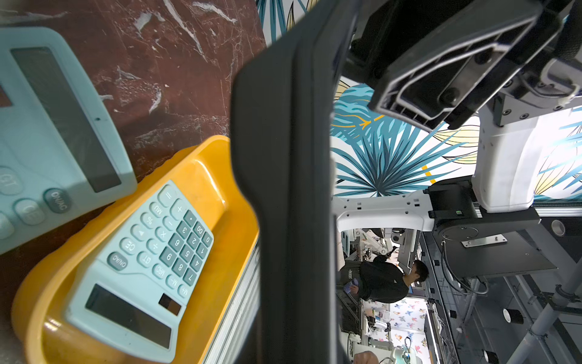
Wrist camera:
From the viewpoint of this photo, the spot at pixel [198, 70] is thirty-two centimetres away.
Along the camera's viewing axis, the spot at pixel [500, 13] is nine centimetres out.
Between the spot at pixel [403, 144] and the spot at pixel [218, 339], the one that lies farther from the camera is the spot at pixel [403, 144].
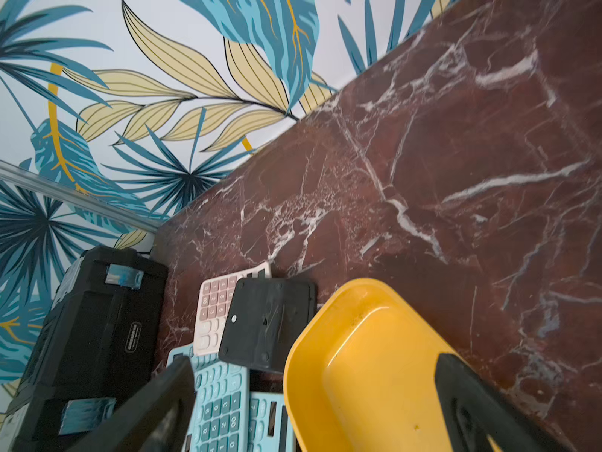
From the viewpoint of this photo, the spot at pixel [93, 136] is sixty-five centimetres away.
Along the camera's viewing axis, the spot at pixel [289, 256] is forty-five centimetres out.
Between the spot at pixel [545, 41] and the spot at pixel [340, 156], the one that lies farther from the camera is the spot at pixel [340, 156].
